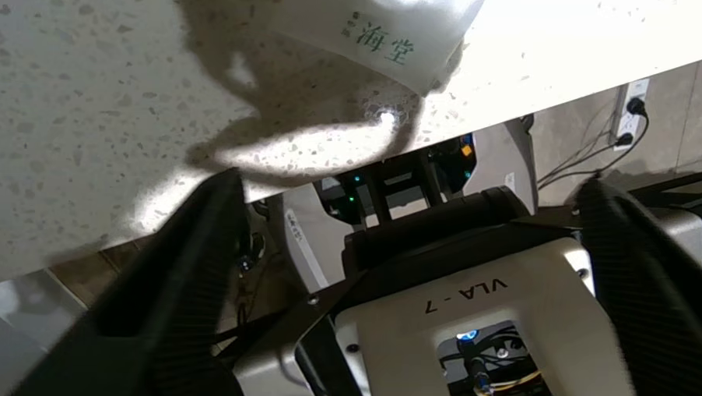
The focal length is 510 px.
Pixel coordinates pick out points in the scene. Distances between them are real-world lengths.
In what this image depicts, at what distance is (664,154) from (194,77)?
1.737 m

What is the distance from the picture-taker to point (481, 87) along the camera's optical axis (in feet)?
0.702

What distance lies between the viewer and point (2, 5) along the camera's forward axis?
17.0 centimetres

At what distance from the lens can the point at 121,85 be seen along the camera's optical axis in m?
0.192

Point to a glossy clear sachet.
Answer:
(387, 8)

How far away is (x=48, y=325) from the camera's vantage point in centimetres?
62.1

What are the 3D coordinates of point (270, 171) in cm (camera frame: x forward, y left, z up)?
(22.5, 3.5, 1.2)

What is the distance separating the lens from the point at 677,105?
146.9 centimetres

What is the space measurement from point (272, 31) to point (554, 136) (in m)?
1.368

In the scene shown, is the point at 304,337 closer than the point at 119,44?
No

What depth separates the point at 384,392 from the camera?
0.331 m

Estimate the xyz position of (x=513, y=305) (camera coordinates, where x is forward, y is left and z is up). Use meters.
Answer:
(0.339, -0.111, -0.073)

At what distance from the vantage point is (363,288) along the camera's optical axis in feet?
1.349

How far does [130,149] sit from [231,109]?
45 millimetres

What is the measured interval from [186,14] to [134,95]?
1.51 inches

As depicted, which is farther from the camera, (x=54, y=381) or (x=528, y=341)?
(x=528, y=341)

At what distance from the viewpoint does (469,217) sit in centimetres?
46.1

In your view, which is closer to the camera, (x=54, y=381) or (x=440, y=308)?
(x=54, y=381)
